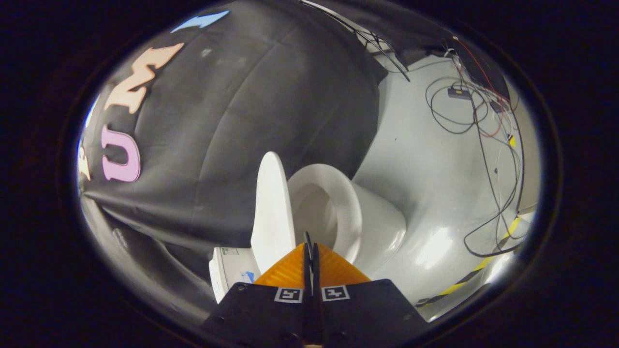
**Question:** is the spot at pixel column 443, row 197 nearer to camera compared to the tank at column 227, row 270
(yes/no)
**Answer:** Yes

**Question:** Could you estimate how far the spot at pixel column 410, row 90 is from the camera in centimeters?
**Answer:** Roughly 38.0cm

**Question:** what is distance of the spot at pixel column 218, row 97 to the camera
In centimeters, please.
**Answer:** Roughly 29.7cm

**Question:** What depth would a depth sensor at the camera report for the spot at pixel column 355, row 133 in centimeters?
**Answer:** Roughly 49.3cm

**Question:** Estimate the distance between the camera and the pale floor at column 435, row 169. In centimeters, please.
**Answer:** Roughly 31.2cm

